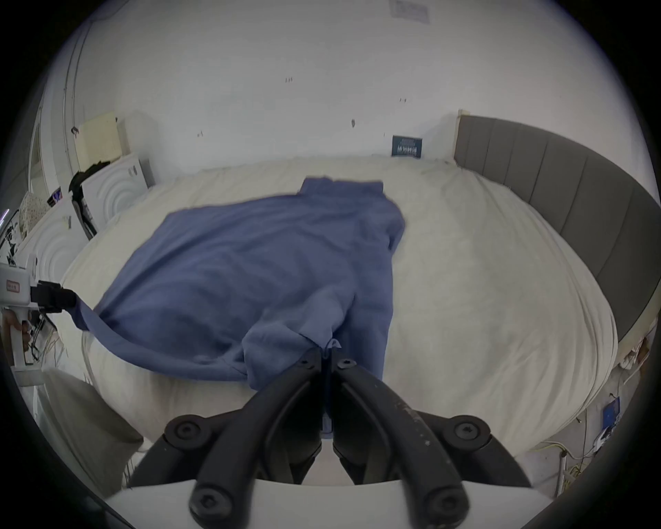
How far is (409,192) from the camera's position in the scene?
472mm

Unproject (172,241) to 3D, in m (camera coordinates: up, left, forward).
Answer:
(0.052, 0.349, 0.337)

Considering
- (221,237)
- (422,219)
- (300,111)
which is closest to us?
(221,237)

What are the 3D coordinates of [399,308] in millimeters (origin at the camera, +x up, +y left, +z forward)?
(-52, -84, 226)

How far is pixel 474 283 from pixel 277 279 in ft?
0.943

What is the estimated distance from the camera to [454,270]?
0.865 feet

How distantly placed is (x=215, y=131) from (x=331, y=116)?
0.731m

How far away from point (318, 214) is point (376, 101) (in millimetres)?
914

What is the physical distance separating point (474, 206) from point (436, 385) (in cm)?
45.7

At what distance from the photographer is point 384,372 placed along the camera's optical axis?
17.0cm

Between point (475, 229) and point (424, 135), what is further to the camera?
point (424, 135)

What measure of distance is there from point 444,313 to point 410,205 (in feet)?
0.924

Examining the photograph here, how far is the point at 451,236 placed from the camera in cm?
32.4

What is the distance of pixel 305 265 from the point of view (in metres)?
0.274

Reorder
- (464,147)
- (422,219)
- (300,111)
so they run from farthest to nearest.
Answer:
(300,111) > (464,147) > (422,219)

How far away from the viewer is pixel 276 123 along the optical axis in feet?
2.927

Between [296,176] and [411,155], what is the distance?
766 millimetres

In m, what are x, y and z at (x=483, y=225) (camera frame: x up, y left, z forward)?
(0.088, -0.339, 0.343)

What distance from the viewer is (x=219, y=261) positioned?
0.276 m

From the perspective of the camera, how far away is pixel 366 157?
86.9cm

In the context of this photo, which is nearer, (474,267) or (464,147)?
(474,267)

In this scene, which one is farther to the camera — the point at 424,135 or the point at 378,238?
the point at 424,135

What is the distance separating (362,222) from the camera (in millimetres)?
339
